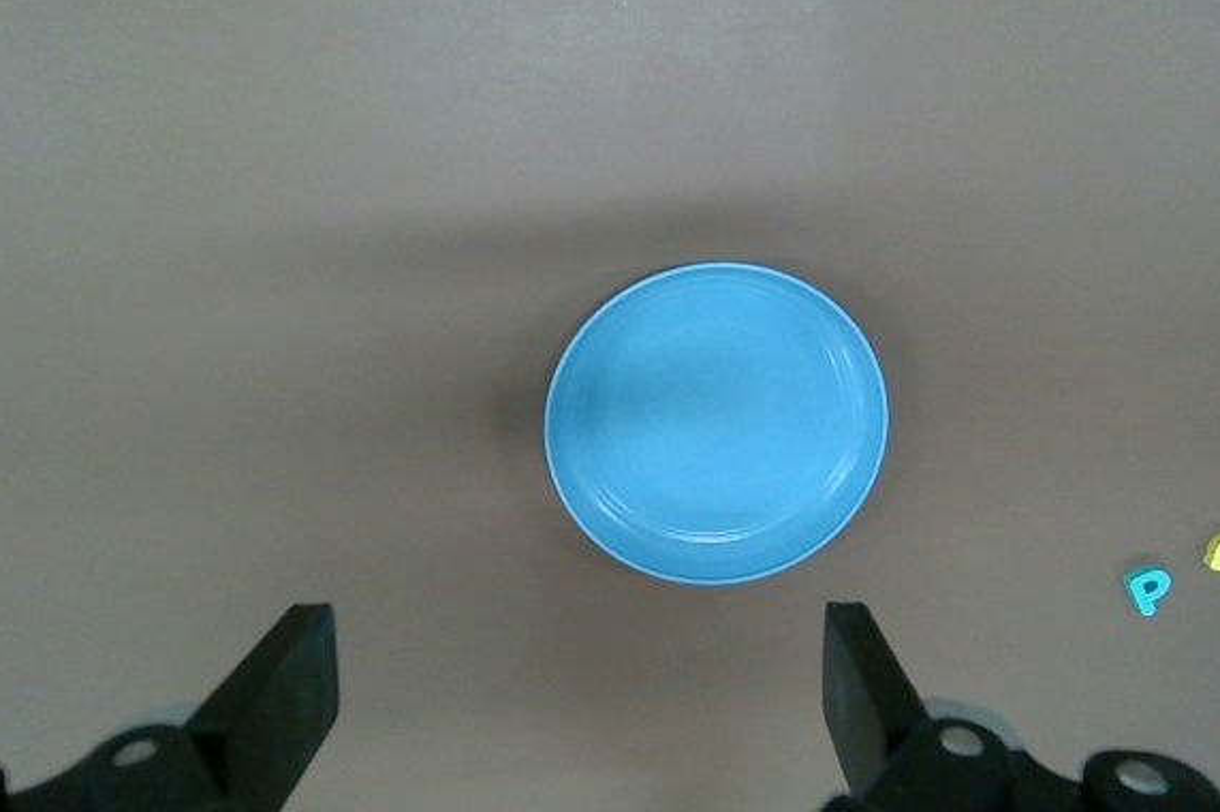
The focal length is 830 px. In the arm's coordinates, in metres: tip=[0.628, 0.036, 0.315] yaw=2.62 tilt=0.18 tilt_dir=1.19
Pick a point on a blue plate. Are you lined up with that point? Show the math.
Blue plate: pixel (716, 426)
Where the gripper would land: (602, 269)
Error right in the picture ≈ 0.066 m
Error up in the picture ≈ -0.096 m
Picture right, in the arm's axes = (cos(yaw), sin(yaw)) = (cos(2.62), sin(2.62)) = (-0.867, 0.498)
Picture up, in the arm's axes = (-sin(yaw), cos(yaw)) = (-0.498, -0.867)
Move = error right × picture right + error up × picture up = 0.066 × (-0.867, 0.498) + (-0.096) × (-0.498, -0.867) = (-0.009, 0.116) m
Target = tip + move = (0.628, 0.036) + (-0.009, 0.116) = (0.619, 0.152) m
Length of the move = √((-0.009)² + 0.116²) = 0.116 m
Lined up (within 0.02 m)? 0.116 ≥ 0.02, so no
